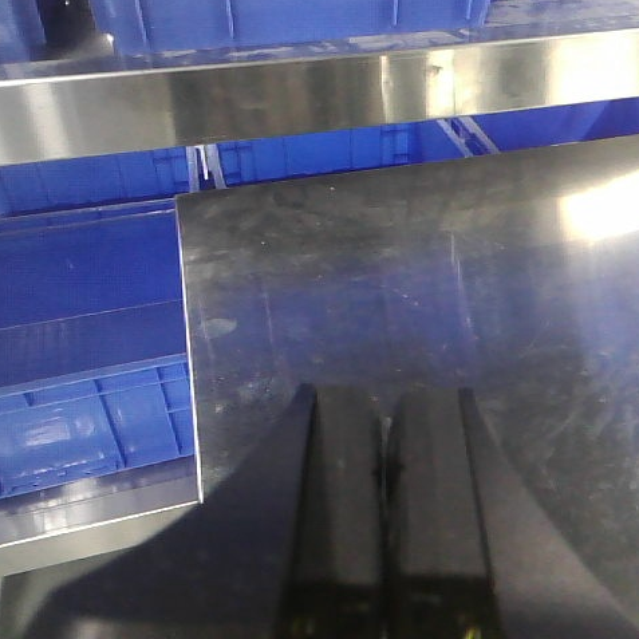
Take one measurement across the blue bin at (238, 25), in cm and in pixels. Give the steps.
Physical span ≈ 27.4 cm
Endpoints: (98, 25), (476, 25)
Apparent span = 476 − 98 = 378 px
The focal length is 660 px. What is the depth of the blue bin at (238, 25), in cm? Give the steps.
Distance = focal length × physical span ÷ apparent span = 660 × 27.4 ÷ 378 = 47.8 cm
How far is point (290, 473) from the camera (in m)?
0.089
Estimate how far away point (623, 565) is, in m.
0.300
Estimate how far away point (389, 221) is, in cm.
51.4
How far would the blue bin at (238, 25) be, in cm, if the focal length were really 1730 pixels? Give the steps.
Distance = focal length × physical span ÷ apparent span = 1730 × 27.4 ÷ 378 = 125.4 cm
